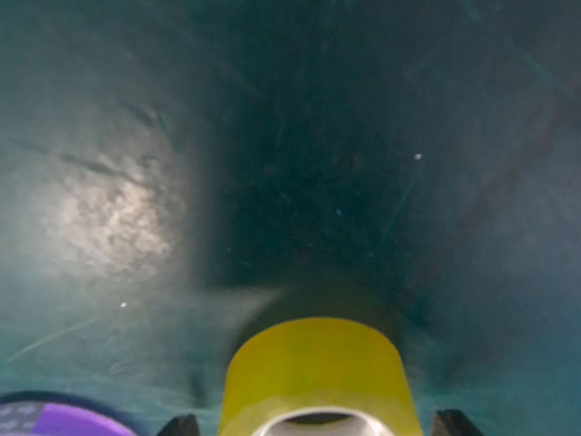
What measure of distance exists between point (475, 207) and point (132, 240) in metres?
0.071

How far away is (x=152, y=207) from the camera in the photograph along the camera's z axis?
7.3 cm

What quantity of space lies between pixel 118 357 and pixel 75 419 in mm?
22

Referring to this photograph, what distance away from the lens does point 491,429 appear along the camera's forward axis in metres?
0.108

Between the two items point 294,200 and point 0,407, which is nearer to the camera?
point 294,200

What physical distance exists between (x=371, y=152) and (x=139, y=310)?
0.061 metres

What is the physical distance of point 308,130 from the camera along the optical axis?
0.218ft

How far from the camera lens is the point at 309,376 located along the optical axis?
75mm

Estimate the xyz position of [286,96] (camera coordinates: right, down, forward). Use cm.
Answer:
(0.0, -1.9, 6.4)

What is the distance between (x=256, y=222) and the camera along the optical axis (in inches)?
2.94

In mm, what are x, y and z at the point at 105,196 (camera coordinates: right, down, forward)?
(-35, -4, 72)

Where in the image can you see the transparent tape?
[317,377]

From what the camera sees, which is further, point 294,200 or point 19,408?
point 19,408

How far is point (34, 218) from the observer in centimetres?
7.4

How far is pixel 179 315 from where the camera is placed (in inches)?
3.35

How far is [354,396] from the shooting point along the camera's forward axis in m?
0.074
